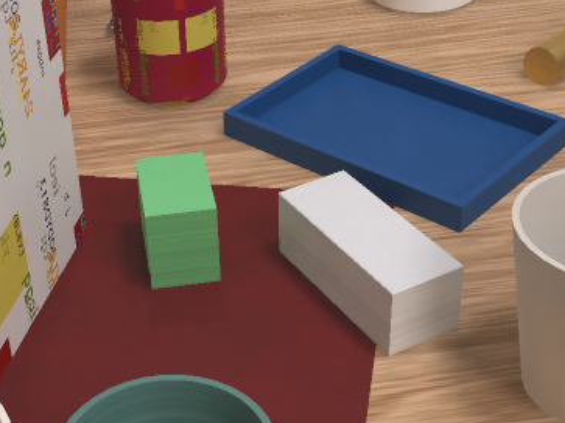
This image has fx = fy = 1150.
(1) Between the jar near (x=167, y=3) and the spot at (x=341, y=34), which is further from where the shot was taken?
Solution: spot at (x=341, y=34)
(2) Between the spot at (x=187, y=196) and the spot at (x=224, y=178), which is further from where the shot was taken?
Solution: spot at (x=224, y=178)
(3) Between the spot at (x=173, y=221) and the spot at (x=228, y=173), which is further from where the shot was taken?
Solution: spot at (x=228, y=173)
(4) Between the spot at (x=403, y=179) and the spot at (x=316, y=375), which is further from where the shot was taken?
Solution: spot at (x=403, y=179)
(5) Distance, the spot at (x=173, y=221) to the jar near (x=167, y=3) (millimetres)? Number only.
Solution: 195
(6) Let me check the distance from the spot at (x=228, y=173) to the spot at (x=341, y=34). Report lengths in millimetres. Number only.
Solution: 200
